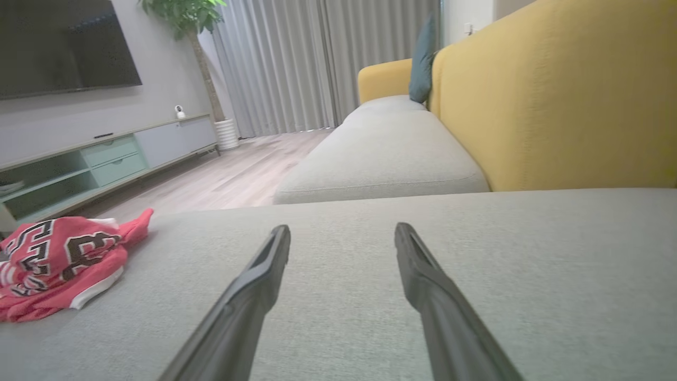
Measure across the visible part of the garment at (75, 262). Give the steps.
True size: about 12.0 cm
Opposite edges: (71, 216), (80, 309)
Size in the image = sqrt((80 - 71)^2 + (309 - 216)^2) = 93 px
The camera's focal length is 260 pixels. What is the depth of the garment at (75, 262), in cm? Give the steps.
Depth = focal length * true size / size in the image = 260 * 12.0 / 93 = 33.5 cm
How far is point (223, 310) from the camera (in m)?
0.07
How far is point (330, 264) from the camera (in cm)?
29.5
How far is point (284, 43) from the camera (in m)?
3.43
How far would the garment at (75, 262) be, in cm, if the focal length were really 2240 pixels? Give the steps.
Depth = focal length * true size / size in the image = 2240 * 12.0 / 93 = 289.0 cm
